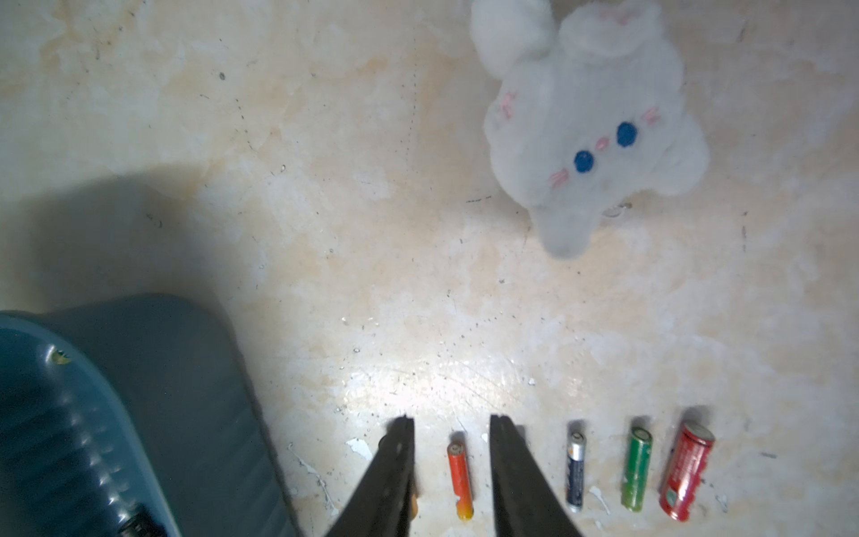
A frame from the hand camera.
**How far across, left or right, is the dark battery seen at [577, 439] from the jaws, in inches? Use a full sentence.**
The left-right offset of the dark battery seen at [577, 439] with respect to the end effector is 2.8 in right.

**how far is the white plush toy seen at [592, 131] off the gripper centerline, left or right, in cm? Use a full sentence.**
Compared with the fingertips, the white plush toy seen at [592, 131] sits off to the side by 4.8 cm right.

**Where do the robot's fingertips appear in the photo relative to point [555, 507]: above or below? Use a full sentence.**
The robot's fingertips appear above point [555, 507] in the photo.

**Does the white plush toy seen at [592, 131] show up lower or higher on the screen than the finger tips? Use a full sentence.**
In the photo, the white plush toy seen at [592, 131] appears higher than the finger tips.

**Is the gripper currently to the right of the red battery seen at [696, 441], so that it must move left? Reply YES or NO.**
NO

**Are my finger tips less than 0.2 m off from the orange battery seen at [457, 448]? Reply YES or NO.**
YES

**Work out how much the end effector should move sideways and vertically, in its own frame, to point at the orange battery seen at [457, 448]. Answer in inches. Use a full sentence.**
In the gripper's own frame, pointing the fingers straight at the orange battery seen at [457, 448] calls for a shift of 0.3 in right and 3.1 in down.

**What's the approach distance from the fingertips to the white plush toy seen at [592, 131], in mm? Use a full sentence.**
Along the gripper's pointing direction, the white plush toy seen at [592, 131] lies ahead of the fingertips by 50 mm.

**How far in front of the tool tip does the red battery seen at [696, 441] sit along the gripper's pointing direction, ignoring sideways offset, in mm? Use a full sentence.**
Only counting the approach direction, the red battery seen at [696, 441] is forward of the fingertip plane by 37 mm.

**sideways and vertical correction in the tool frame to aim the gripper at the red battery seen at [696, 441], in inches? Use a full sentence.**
The in-plane displacement from the gripper axis to the red battery seen at [696, 441] amounts to 4.9 in right and 2.1 in down.

